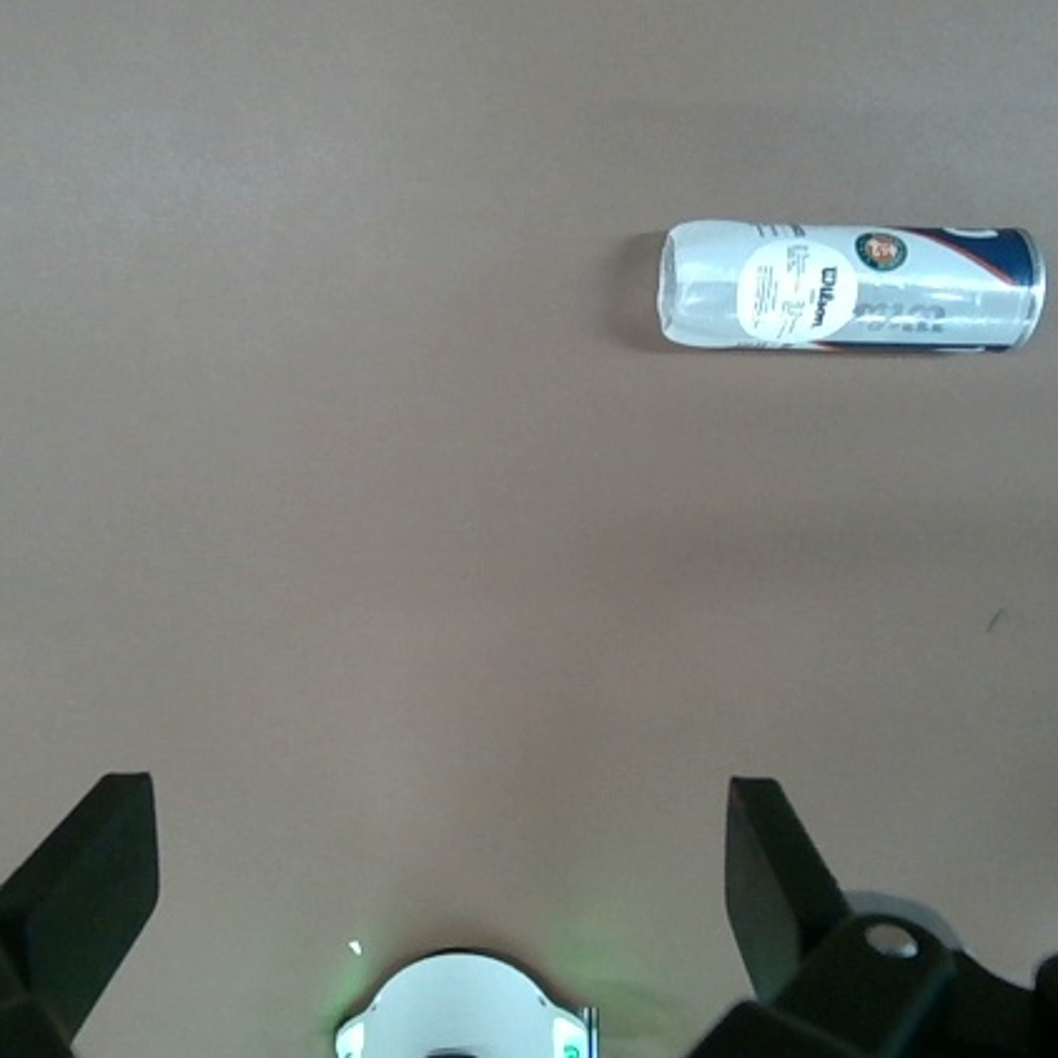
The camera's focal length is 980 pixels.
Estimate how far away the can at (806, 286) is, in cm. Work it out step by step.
Real size ~ 22.4 cm
Edges: (660, 283), (1043, 292)
Size in pixels = sqrt((1043 - 660)**2 + (292 - 283)**2) = 383 px
Distance = focal length * real size / size in pixels = 980 * 22.4 / 383 = 57.3 cm
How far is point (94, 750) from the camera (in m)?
0.693
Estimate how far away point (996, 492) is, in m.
0.654
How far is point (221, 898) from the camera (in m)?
0.718
